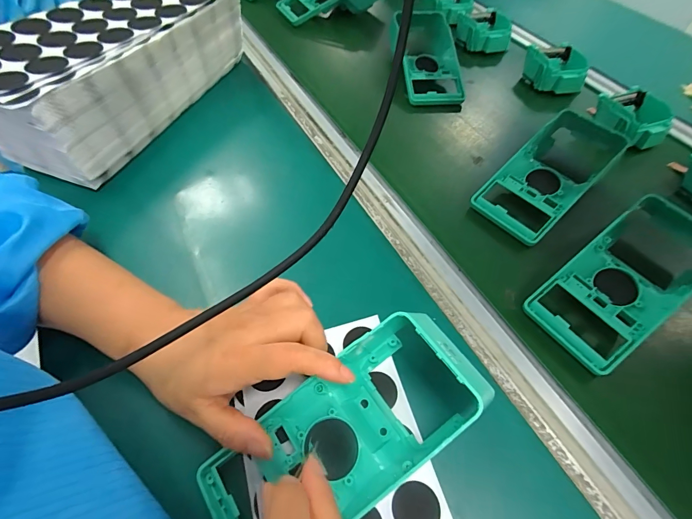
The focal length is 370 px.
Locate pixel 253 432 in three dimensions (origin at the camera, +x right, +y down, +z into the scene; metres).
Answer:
(-0.055, 0.104, 0.220)

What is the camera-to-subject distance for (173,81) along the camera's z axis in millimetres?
428

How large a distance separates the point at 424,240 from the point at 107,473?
0.982 ft

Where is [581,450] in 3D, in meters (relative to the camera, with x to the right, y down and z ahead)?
(0.167, 0.135, 0.261)

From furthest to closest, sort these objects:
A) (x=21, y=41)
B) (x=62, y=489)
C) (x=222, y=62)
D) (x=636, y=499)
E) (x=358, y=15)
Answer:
1. (x=358, y=15)
2. (x=222, y=62)
3. (x=21, y=41)
4. (x=636, y=499)
5. (x=62, y=489)

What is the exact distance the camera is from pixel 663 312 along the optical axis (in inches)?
11.92

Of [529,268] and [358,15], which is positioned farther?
[358,15]

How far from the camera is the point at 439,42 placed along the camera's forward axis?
1.866ft

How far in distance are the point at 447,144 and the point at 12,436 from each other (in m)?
0.47

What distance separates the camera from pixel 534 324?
319mm

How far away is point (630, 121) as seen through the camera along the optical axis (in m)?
0.45

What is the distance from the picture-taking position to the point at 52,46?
0.36 m

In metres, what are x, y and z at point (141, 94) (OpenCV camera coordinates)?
(-0.217, -0.175, 0.390)

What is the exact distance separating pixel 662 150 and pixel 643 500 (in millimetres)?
429

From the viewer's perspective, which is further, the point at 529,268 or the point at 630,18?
the point at 630,18

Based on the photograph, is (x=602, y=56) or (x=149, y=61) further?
(x=602, y=56)

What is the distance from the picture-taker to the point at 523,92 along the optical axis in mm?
552

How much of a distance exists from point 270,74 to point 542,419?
0.53 metres

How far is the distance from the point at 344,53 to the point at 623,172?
0.44m

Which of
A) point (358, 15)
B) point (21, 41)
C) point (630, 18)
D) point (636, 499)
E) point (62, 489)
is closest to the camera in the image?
point (62, 489)

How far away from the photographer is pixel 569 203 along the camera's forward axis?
1.245 feet

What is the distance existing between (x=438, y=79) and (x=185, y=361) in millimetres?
501

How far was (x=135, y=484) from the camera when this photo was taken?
202 mm
